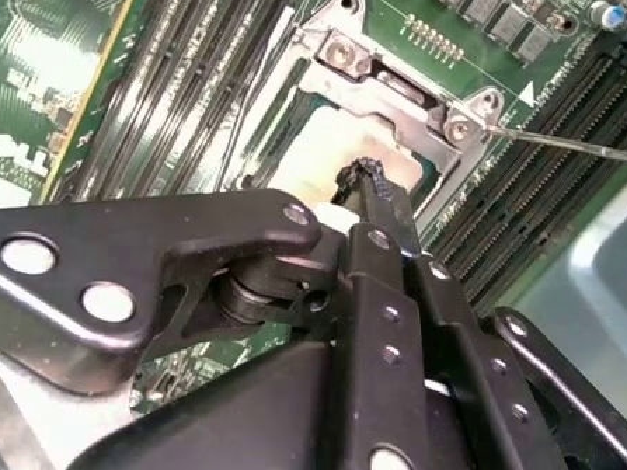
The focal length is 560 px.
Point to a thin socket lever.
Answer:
[584,148]

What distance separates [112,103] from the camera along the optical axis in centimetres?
17.7

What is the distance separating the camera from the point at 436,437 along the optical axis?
0.276 ft

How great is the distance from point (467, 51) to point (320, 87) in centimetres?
4.9

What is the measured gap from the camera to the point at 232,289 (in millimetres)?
112

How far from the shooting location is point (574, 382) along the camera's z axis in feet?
0.366

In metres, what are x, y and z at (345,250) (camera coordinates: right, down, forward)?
(0.007, 0.003, 0.120)

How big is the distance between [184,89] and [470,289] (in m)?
0.129

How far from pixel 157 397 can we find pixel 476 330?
162 mm

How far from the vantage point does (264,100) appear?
18.0cm

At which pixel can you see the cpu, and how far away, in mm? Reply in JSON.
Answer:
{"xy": [314, 167], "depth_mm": 186}

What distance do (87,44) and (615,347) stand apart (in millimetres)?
192

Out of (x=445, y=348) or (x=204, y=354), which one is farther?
(x=204, y=354)

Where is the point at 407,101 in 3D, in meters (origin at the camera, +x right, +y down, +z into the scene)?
(0.030, -0.043, 0.177)

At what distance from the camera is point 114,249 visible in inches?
3.20

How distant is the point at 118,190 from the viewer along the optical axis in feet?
0.630

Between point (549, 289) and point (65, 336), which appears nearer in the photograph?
point (65, 336)

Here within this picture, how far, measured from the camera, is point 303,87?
0.569ft
